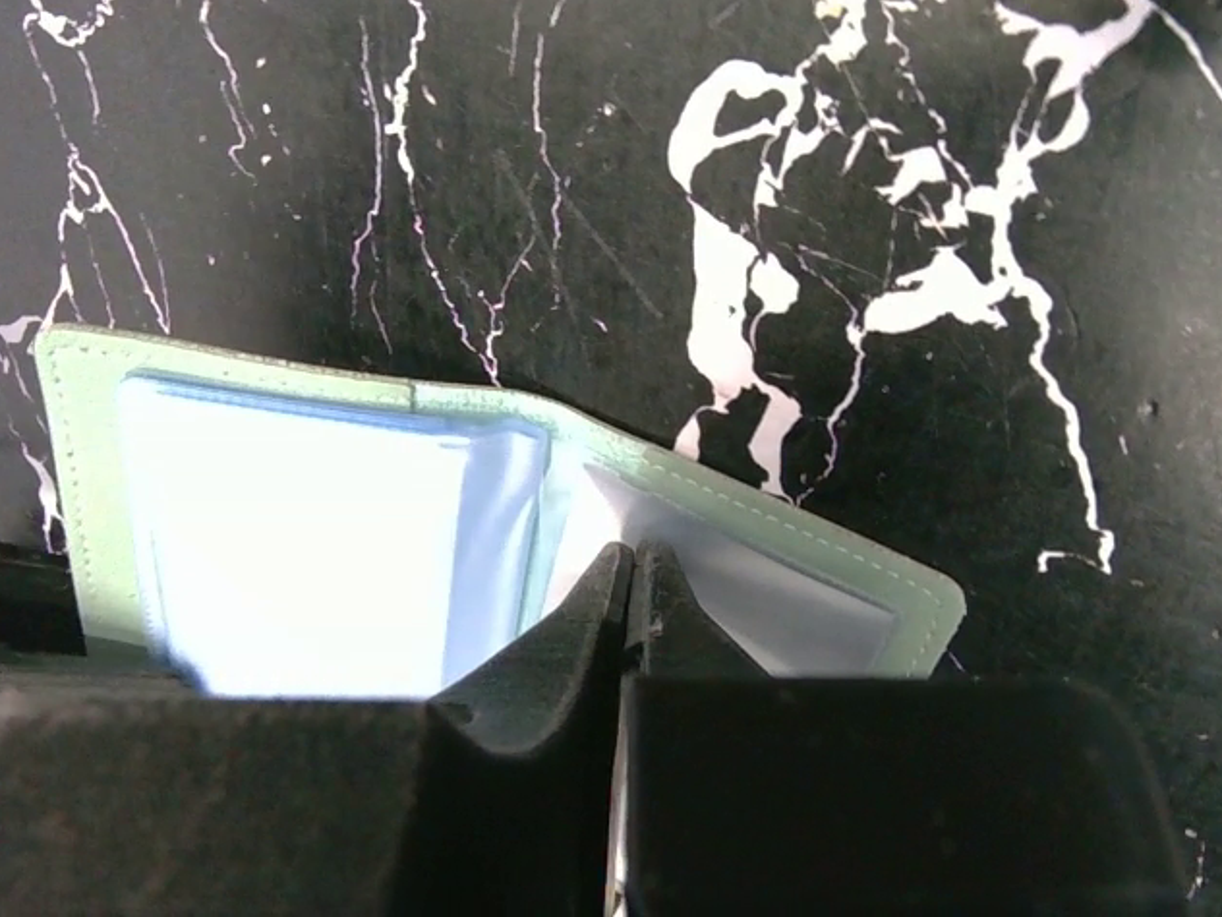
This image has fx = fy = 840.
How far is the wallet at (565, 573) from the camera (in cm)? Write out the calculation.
Real span: about 15.8 cm
Edge pixels: (61, 497), (954, 632)
Span in pixels = sqrt((954 - 61)^2 + (632 - 497)^2) = 903 px
Distance from the camera = focal length * real span / span in pixels = 840 * 15.8 / 903 = 14.7 cm
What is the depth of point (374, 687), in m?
0.170
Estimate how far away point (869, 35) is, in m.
0.107
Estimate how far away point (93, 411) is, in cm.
14.3
